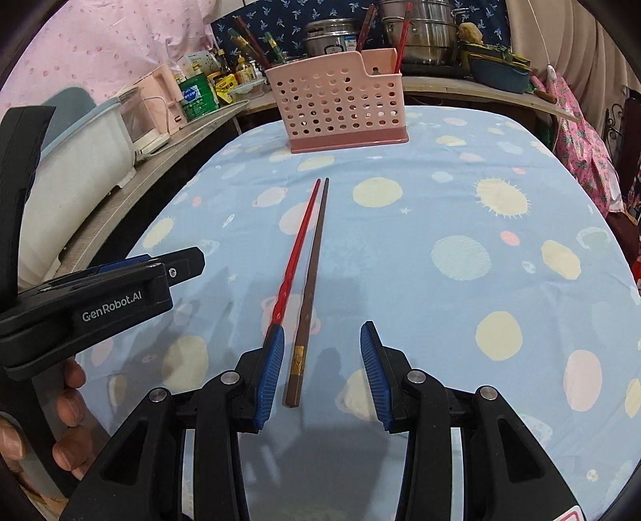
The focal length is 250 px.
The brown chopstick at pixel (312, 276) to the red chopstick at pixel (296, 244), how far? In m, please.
0.041 m

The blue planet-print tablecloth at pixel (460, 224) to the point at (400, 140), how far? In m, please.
0.192 m

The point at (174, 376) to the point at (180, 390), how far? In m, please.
0.015 m

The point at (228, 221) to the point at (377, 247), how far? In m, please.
0.179 m

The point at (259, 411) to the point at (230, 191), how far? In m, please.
0.324 m

